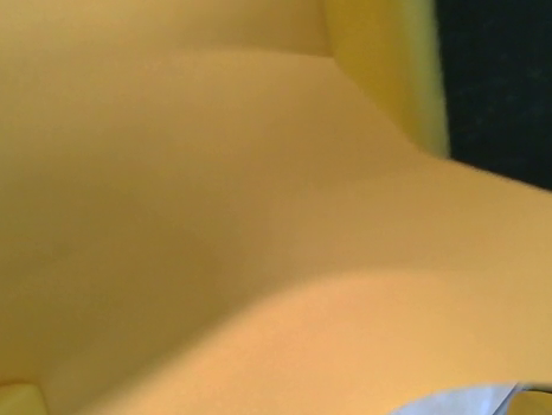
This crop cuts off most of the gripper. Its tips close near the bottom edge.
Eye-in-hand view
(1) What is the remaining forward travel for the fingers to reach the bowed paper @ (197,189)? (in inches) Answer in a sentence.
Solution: The forward distance from the fingertips along the tool axis to the bowed paper @ (197,189) is 1.3 inches.
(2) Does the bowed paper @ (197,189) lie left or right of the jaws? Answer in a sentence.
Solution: With the gripper as reference, the bowed paper @ (197,189) sits to the left.
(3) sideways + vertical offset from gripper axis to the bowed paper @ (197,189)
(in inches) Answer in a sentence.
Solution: To center the bowed paper @ (197,189) on the tool axis, the gripper moves 0.7 inches to the left and 1.4 inches up.
